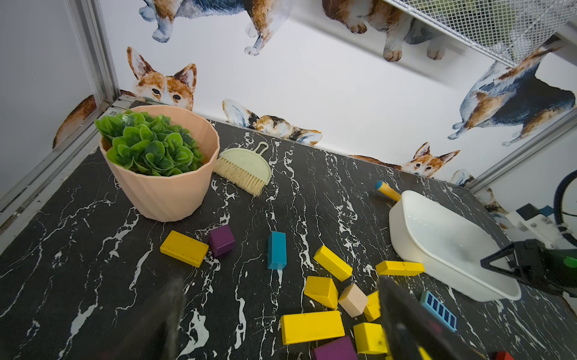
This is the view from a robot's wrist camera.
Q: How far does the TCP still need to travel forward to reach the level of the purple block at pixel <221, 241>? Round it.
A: About 16 cm, forward only.
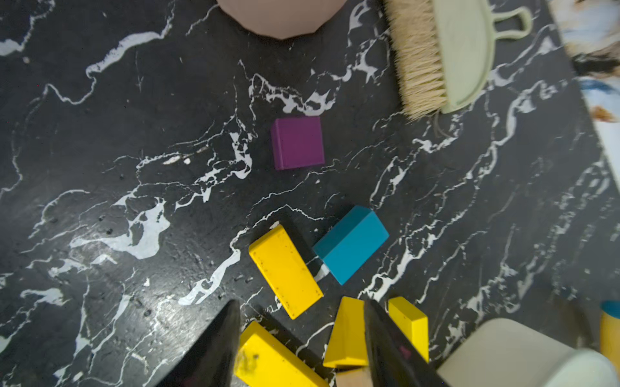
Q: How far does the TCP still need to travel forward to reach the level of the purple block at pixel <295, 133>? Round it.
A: About 7 cm, forward only.
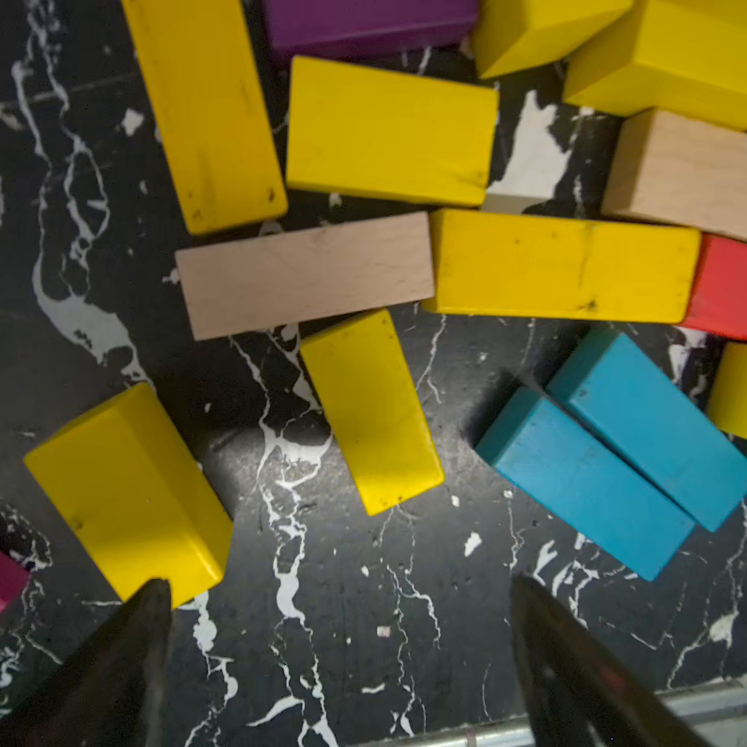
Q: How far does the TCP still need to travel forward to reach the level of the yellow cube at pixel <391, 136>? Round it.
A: About 7 cm, forward only.
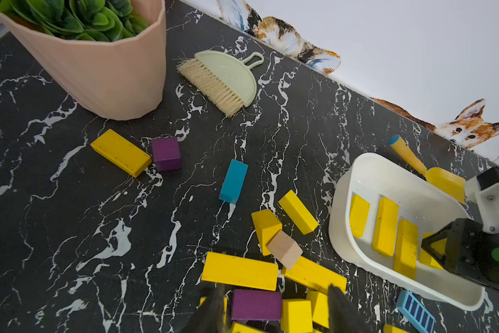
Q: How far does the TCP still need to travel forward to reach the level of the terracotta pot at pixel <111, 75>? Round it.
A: About 16 cm, forward only.
